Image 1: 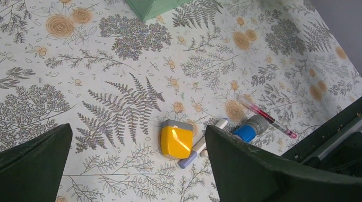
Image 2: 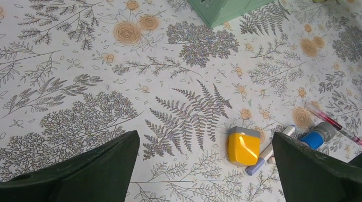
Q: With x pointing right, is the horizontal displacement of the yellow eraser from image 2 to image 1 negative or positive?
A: negative
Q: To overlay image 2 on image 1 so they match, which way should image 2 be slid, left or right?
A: left
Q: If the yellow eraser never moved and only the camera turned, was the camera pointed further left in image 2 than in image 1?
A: yes
